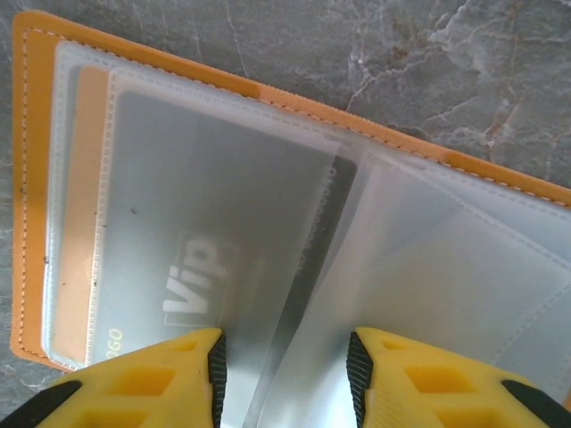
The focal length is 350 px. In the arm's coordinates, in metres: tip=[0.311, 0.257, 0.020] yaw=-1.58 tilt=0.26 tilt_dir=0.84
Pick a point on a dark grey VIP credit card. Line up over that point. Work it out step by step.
Dark grey VIP credit card: pixel (225, 209)
Going straight down, the gripper lands at: (290, 342)
Error right in the picture ≈ -0.015 m
Error up in the picture ≈ 0.038 m
Picture right, in the arm's axes = (cos(yaw), sin(yaw)) = (cos(-1.58), sin(-1.58)) = (-0.009, -1.000)
Picture up, in the arm's axes = (-sin(yaw), cos(yaw)) = (1.000, -0.009)
Move = error right × picture right + error up × picture up = -0.015 × (-0.009, -1.000) + 0.038 × (1.000, -0.009) = (0.038, 0.015) m
Target = tip + move = (0.311, 0.257) + (0.038, 0.015) = (0.349, 0.272) m
Distance to move = √(0.038² + 0.015²) = 0.041 m
Lined up to begin with (within 0.02 m)? 0.041 ≥ 0.02, so no
